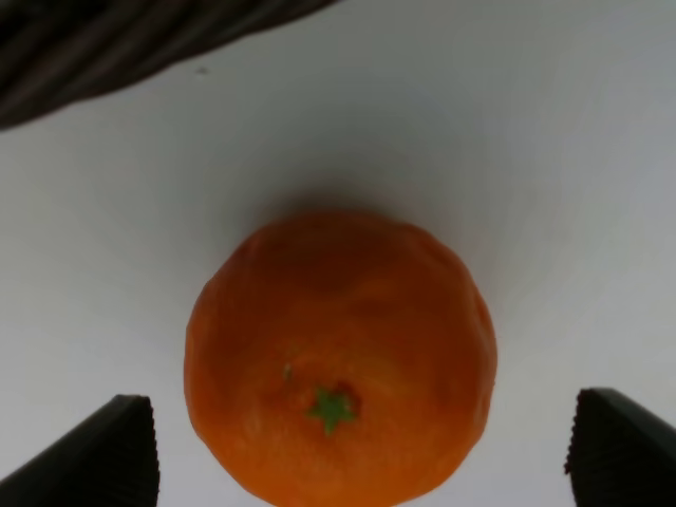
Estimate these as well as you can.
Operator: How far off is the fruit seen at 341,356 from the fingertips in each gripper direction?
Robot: 0.3 cm to the left, 0.8 cm up and 0.8 cm forward
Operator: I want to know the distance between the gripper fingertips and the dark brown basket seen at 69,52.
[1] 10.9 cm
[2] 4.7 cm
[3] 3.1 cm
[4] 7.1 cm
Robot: [1] 10.9 cm
